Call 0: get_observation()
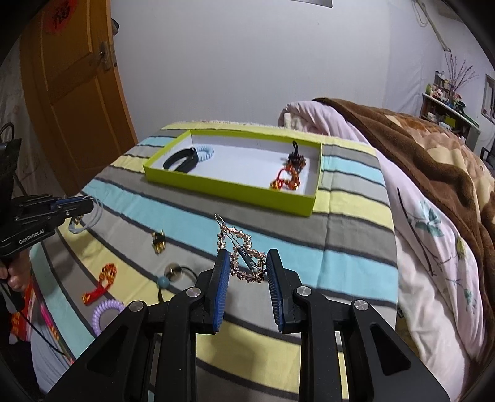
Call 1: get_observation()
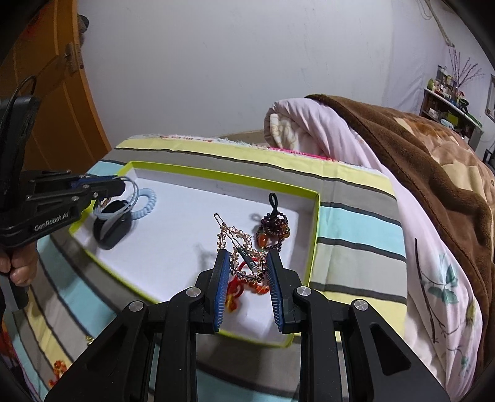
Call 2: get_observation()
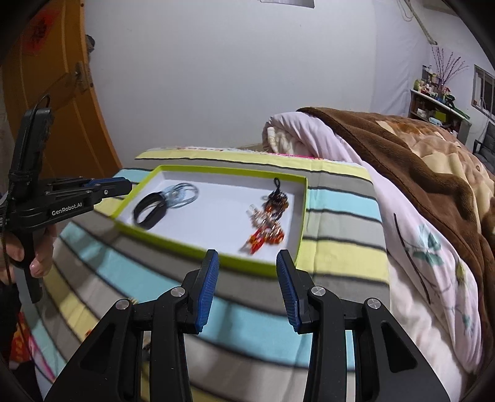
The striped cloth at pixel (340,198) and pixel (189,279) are 26.1 centimetres apart.
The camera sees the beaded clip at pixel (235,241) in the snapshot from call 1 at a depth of 14.3 centimetres.
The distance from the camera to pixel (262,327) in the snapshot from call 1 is 13.3 centimetres.
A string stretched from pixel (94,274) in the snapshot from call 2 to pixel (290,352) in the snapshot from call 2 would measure 28.3 centimetres.
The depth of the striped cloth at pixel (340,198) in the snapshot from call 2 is 27.4 centimetres.
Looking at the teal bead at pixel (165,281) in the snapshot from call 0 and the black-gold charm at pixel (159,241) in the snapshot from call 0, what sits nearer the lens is the teal bead.
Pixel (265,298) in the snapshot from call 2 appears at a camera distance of 18.2 centimetres.
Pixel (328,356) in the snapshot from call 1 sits 4.2 centimetres from the camera.
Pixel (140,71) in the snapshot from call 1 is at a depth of 79.5 centimetres.
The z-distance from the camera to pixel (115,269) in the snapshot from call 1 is 16.9 centimetres.
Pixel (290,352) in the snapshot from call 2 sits 13.6 centimetres from the camera.
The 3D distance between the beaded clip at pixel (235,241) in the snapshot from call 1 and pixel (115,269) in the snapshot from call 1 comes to 14.9 centimetres.
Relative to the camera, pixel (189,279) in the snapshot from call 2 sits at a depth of 9.0 centimetres.
